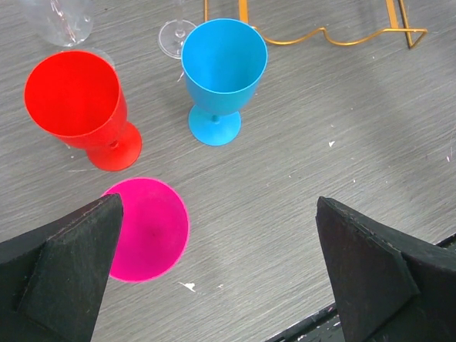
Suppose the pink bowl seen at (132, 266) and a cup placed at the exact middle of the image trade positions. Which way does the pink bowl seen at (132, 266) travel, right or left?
Right
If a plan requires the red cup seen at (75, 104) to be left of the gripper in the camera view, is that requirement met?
Yes
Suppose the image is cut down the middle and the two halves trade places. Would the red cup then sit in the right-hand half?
Yes
